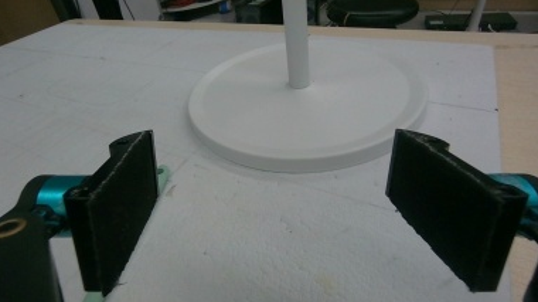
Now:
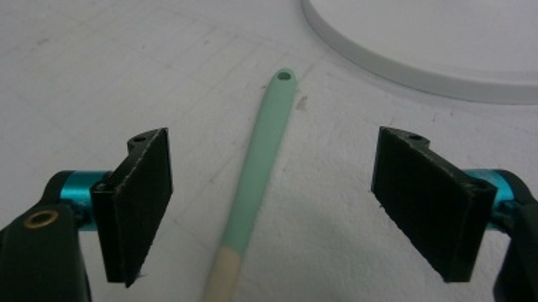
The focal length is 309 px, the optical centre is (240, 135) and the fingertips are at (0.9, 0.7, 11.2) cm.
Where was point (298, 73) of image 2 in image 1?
[174, 166]
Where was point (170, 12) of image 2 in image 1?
[89, 129]
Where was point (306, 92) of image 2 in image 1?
[176, 182]
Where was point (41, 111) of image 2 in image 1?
out of view
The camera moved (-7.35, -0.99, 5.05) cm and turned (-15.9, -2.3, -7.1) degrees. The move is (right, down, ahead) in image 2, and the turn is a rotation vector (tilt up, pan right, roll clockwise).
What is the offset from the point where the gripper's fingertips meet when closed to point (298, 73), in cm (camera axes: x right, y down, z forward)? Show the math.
In image 1: (174, 166)
Lens distortion: small
Corrected for the turn = (174, 166) rotated by (15.9, 2.3, 7.1) degrees = (188, 72)
Disparity in x = 188 − 298 = -110 px
Pixels from centre = 188 − 240 = -52 px
Depth = (focal length × move right − pixels from centre × move ahead) / disparity = (309 × (-7.35) − (-52) × 5.05) / (-110) = (-2271.15 − (-262.6)) / (-110) = -2008.55 / (-110) = 18.3 cm
Right of the camera = (x − centre x) × depth / focal length = (298 − 240) × 18.3 / 309 = 3.4 cm
Down from the camera = (y − centre y) × depth / focal length = (73 − 135) × 18.3 / 309 = -3.7 cm
Offset = (right, down, depth) − fingertips = (3.4, -3.7, 18.3) − (0.9, 0.7, 11.2) = (2.5, -4.4, 7.1) cm
Would the fingertips close on that exact spot? no
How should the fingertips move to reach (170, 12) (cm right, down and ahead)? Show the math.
In image 1: (89, 129)
Lens distortion: small
Corrected for the turn = (89, 129) rotated by (15.9, 2.3, 7.1) degrees = (104, 23)
Disparity in x = 104 − 170 = -66 px
Pixels from centre = 104 − 240 = -136 px
Depth = (focal length × move right − pixels from centre × move ahead) / disparity = (309 × (-7.35) − (-136) × 5.05) / (-66) = (-2271.15 − (-686.8)) / (-66) = -1584.35 / (-66) = 24.0 cm
Right of the camera = (x − centre x) × depth / focal length = (170 − 240) × 24.0 / 309 = -5.4 cm
Down from the camera = (y − centre y) × depth / focal length = (12 − 135) × 24.0 / 309 = -9.6 cm
Offset = (right, down, depth) − fingertips = (-5.4, -9.6, 24.0) − (0.9, 0.7, 11.2) = (-6.3, -10.3, 12.8) cm
Would the fingertips close on that exact spot? no
